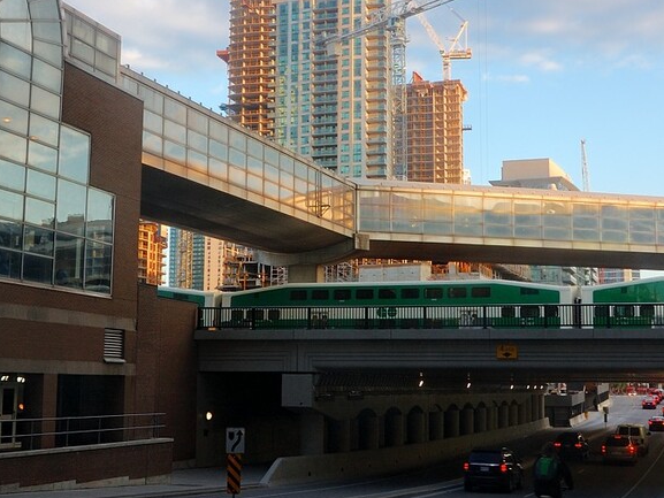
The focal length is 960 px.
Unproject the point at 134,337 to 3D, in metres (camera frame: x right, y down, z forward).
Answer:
(-7.77, 3.48, 37.70)

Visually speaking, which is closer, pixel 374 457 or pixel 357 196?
pixel 374 457

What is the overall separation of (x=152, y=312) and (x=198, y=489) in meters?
8.85

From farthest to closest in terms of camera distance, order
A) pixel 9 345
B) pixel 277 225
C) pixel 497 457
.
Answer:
pixel 277 225 → pixel 497 457 → pixel 9 345

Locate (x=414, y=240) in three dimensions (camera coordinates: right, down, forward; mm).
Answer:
(5740, -559, 66101)

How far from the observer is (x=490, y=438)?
3087 inches

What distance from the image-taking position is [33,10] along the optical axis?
3337 cm

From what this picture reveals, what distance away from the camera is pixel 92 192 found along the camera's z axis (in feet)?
117

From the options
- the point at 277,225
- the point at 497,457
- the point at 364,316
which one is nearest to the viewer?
the point at 497,457

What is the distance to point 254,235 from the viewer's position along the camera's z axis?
2423 inches

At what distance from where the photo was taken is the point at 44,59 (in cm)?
3353

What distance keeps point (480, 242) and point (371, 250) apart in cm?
767

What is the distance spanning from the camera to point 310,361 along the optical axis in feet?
140

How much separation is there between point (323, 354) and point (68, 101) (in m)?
15.7

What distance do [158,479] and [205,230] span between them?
2630 cm

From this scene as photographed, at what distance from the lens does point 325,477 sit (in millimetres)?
43317

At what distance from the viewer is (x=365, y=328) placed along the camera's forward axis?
42.1 m

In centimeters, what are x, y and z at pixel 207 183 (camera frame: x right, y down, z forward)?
(-626, -331, 4832)

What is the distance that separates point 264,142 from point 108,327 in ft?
64.7

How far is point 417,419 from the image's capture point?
6232 cm

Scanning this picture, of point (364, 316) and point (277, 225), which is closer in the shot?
point (364, 316)

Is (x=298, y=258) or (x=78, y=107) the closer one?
(x=78, y=107)

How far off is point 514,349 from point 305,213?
2120 cm
